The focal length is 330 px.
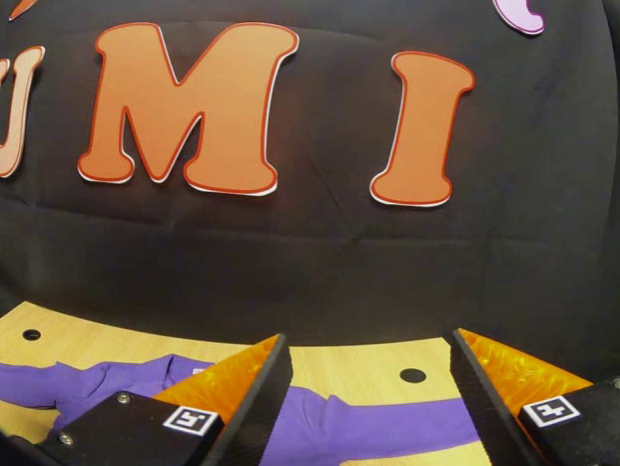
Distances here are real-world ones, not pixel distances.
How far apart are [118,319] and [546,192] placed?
96.5cm

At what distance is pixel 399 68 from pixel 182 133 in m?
0.350

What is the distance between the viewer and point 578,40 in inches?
14.91

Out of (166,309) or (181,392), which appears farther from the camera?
(166,309)

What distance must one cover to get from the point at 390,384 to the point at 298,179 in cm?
46.8

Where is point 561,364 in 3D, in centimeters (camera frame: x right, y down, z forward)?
(70.4, 47.1, 64.5)

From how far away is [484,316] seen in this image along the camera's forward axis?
670 millimetres

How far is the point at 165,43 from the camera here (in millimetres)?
364

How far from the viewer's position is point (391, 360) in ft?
2.075

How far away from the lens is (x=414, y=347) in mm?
681

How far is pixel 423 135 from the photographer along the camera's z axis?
1.556 ft

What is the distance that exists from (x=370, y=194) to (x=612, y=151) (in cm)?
60.8

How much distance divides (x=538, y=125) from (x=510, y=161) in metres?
0.112

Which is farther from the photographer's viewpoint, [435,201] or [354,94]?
[435,201]

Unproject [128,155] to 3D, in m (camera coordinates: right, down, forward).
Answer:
(-0.288, -0.125, 0.427)

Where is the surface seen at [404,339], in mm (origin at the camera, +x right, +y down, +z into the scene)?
(212, 288, 690)

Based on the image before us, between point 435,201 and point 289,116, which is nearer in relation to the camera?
point 289,116

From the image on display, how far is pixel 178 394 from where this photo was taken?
9.6 cm

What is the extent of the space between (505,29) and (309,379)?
33.35 inches

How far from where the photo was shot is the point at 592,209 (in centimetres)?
52.2

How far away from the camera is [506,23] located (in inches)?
15.16
